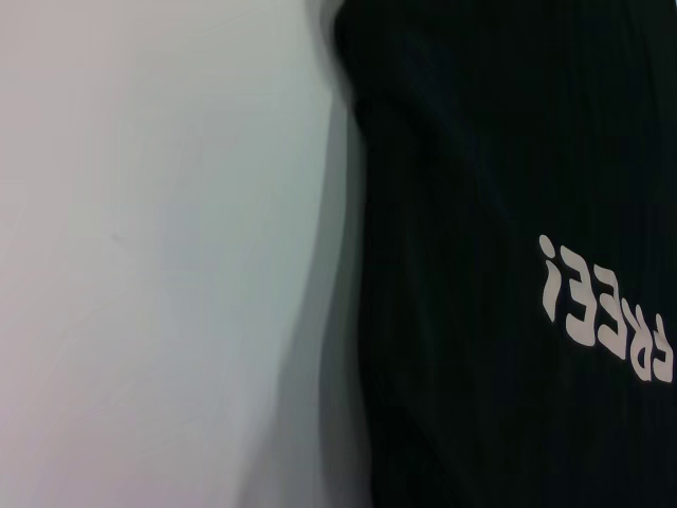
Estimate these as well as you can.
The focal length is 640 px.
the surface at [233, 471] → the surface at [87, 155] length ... 9 centimetres
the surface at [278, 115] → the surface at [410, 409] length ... 11 centimetres
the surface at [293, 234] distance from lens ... 21 centimetres
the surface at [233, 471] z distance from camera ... 17 centimetres
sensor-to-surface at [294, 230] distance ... 21 centimetres
